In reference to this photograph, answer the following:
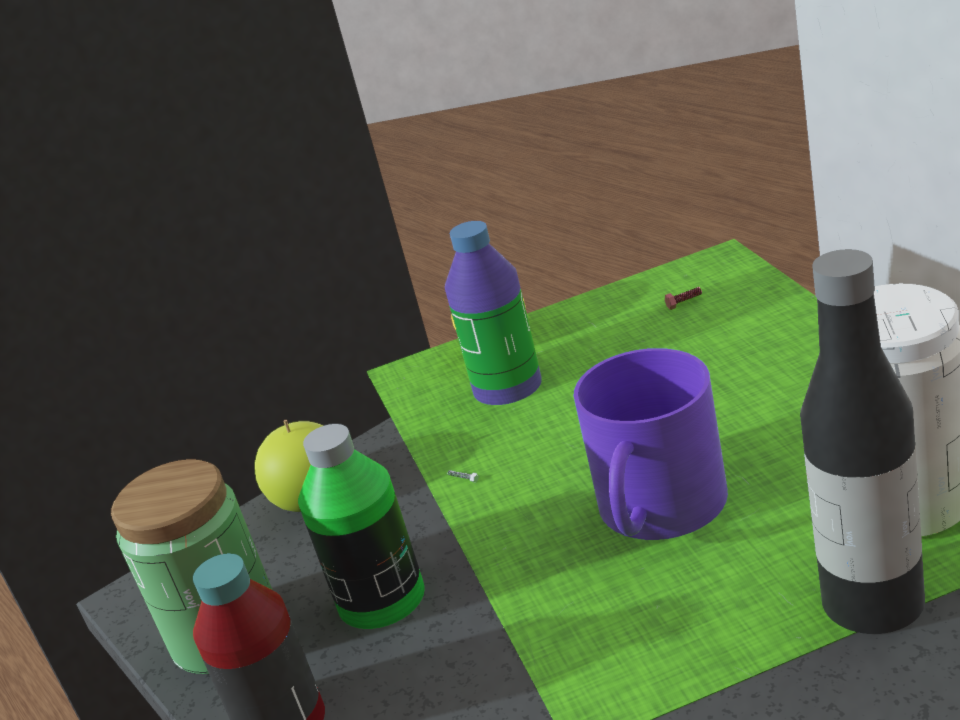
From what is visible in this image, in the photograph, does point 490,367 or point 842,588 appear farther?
point 490,367

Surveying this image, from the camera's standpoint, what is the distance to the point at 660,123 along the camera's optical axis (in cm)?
343.0

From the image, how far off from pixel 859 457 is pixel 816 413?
3.2 centimetres

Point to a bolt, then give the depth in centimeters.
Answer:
[681, 297], 111.6 centimeters

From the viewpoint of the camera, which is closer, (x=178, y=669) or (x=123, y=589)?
(x=178, y=669)

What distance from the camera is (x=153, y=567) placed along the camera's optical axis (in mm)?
786

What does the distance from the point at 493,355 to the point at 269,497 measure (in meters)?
0.213

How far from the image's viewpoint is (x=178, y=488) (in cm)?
80.4

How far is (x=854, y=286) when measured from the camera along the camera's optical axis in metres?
0.638

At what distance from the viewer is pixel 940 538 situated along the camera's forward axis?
2.599 ft

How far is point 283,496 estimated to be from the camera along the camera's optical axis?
945 mm

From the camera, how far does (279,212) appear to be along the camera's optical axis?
135.1 centimetres

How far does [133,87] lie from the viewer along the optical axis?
1217mm

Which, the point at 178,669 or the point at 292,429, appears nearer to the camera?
the point at 178,669

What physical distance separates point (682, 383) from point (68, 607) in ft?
2.548

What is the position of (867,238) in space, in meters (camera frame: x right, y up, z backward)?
(0.405, 0.127, -1.312)

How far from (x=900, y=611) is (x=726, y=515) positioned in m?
0.155

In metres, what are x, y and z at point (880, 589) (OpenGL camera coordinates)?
(0.229, -0.131, -0.718)
